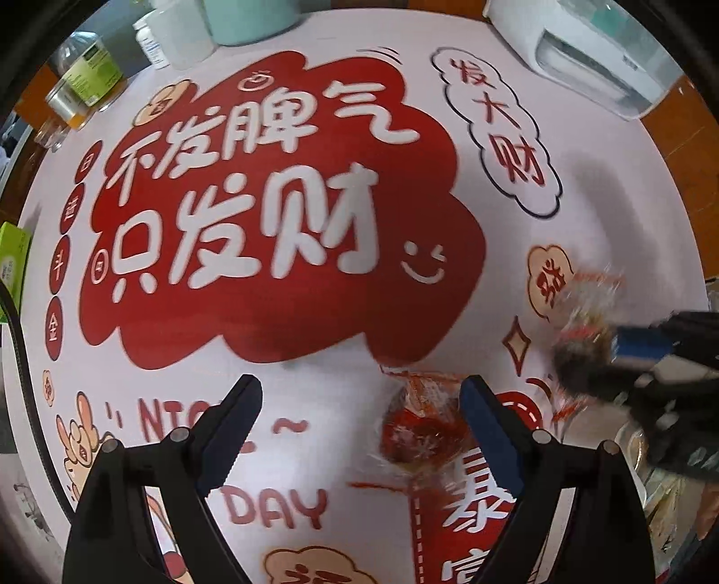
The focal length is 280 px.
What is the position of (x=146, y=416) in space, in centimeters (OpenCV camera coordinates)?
(-14.3, 7.6, 13.6)

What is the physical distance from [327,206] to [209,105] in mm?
170

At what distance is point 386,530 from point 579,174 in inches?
12.20

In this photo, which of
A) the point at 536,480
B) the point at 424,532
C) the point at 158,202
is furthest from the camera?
the point at 158,202

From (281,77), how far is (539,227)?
24.6 centimetres

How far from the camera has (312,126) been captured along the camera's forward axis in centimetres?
16.7

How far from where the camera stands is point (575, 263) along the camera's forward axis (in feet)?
0.50

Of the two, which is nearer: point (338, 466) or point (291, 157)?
point (338, 466)

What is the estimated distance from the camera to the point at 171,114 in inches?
6.94

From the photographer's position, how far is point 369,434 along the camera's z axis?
0.448 ft

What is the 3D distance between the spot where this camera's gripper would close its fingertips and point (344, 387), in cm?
1.5

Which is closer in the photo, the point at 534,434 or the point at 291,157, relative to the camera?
the point at 534,434

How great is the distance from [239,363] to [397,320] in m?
0.09

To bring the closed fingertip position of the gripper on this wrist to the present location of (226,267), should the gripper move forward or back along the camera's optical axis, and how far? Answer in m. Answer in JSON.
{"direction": "forward", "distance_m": 0.020}

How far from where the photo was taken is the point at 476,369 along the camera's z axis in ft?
0.47

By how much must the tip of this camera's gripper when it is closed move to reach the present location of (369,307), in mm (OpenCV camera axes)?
(6, -33, 17)

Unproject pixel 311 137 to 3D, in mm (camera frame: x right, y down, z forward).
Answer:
(-32, -116, 165)

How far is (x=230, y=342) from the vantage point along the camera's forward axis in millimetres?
144

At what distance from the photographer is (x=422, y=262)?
0.15 metres

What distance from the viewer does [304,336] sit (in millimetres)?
145

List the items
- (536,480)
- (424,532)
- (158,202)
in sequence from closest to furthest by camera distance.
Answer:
(536,480)
(424,532)
(158,202)

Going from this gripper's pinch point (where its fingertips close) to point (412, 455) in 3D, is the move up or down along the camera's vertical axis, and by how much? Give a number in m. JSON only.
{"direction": "down", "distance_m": 0.039}

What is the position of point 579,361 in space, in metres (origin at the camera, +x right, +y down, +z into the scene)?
(0.100, 0.026, 0.093)

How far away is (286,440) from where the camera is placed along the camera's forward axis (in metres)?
0.14

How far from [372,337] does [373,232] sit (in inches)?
2.31

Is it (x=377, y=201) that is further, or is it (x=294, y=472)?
(x=377, y=201)

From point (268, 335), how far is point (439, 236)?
112 millimetres
